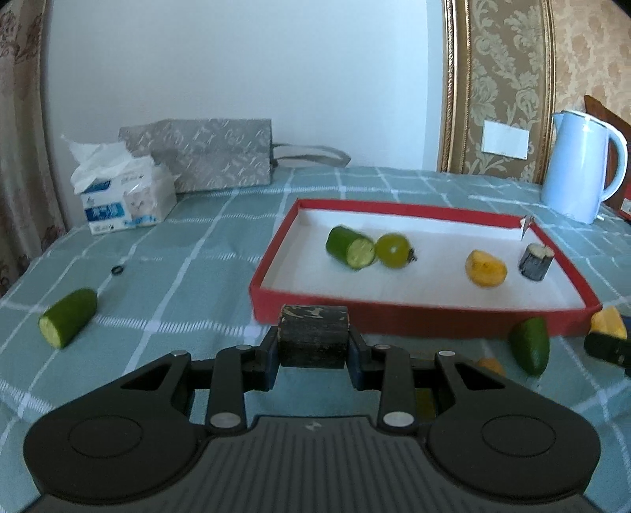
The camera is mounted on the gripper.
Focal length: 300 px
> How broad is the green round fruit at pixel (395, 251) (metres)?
0.033
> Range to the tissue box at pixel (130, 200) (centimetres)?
34.8
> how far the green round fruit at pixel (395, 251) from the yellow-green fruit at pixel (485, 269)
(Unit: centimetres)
9.1
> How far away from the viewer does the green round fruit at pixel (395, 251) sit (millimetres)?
264
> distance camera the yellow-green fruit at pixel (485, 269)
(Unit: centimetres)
24.7
